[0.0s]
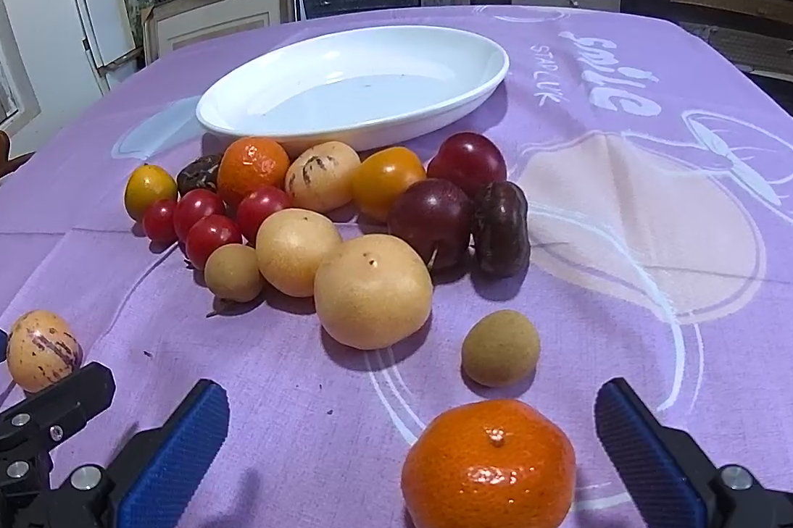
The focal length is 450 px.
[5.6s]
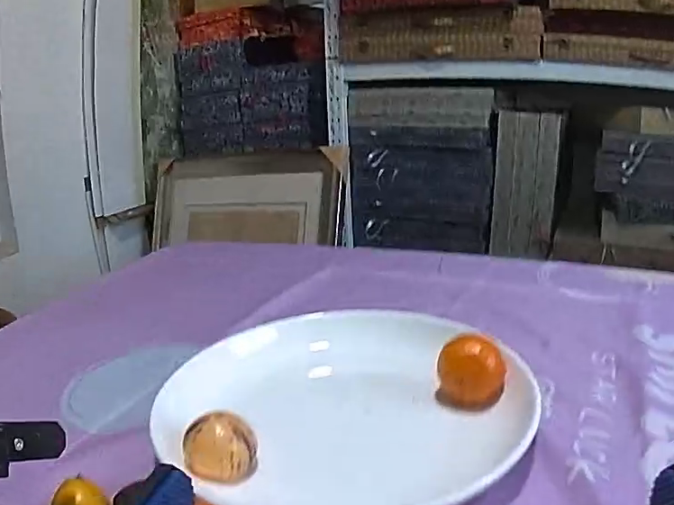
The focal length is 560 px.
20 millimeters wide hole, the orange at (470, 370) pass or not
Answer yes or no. No
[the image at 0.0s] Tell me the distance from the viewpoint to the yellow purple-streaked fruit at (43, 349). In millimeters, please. The camera sees the yellow purple-streaked fruit at (43, 349) at a depth of 156 millimeters.
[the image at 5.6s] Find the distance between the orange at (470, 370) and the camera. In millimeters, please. Measured from the camera, the orange at (470, 370) is 373 millimeters away.
